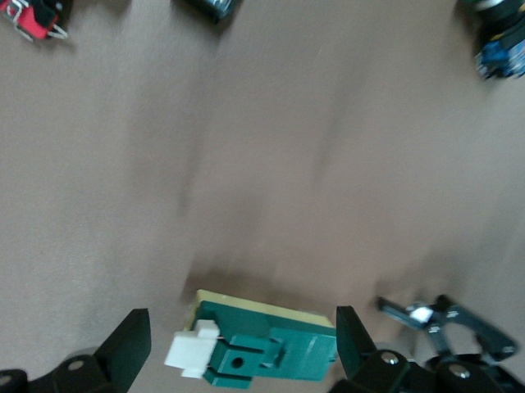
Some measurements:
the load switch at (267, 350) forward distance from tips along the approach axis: 2 in.
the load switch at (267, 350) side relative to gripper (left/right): Right.
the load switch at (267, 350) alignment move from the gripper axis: 1 in to the right and 2 in down.
